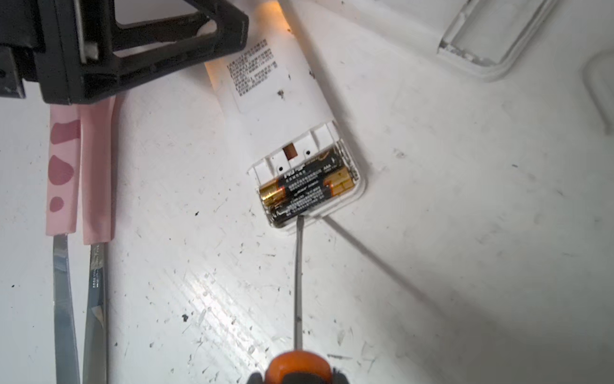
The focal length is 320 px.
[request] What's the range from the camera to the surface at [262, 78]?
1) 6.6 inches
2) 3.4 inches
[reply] 1) 6.6 inches
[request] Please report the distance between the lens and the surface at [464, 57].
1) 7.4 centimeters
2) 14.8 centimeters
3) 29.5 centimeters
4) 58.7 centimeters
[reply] 2) 14.8 centimeters
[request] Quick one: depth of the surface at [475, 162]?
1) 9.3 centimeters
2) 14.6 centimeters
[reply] 2) 14.6 centimeters
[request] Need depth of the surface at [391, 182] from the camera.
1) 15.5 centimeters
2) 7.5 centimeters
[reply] 1) 15.5 centimeters
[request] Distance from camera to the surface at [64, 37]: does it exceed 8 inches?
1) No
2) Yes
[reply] 1) No
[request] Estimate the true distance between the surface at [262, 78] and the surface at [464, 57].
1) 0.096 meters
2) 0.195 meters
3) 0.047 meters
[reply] 1) 0.096 meters
